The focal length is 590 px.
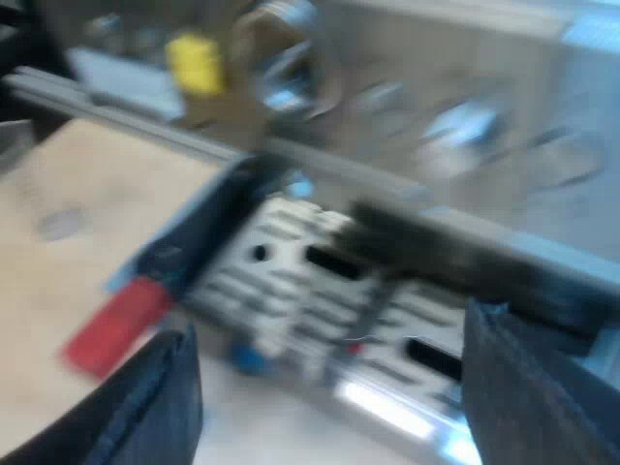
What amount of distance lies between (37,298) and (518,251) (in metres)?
0.433

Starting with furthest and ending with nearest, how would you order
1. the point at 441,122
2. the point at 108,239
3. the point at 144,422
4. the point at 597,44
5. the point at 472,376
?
the point at 108,239, the point at 441,122, the point at 597,44, the point at 472,376, the point at 144,422

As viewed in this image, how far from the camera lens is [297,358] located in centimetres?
40.6

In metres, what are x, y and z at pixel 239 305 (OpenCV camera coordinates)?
(-0.059, 0.047, 0.443)

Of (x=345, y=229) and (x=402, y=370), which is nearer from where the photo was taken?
(x=402, y=370)

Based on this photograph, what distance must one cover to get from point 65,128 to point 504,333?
74.4cm

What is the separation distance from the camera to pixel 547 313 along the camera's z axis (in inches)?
15.61

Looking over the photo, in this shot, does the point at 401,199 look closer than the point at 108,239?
Yes

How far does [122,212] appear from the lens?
0.621 m

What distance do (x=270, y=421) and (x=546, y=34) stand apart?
12.49 inches

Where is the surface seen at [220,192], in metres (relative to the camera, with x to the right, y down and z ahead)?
(-0.080, -0.041, 0.481)

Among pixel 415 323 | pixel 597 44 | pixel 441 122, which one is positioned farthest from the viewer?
pixel 415 323

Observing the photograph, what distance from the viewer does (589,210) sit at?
33.4 cm

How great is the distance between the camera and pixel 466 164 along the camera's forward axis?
1.162 feet

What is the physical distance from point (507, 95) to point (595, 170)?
6.1 cm

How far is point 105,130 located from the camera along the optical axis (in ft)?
2.379

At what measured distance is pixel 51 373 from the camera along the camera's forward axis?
50.1cm

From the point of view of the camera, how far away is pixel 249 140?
0.461 m

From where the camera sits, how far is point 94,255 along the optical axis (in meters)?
0.587

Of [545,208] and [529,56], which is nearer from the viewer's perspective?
[529,56]

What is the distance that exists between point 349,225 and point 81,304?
0.862 ft

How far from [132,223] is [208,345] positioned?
8.91 inches

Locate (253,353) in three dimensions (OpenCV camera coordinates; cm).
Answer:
(-4.6, 7.8, 41.8)
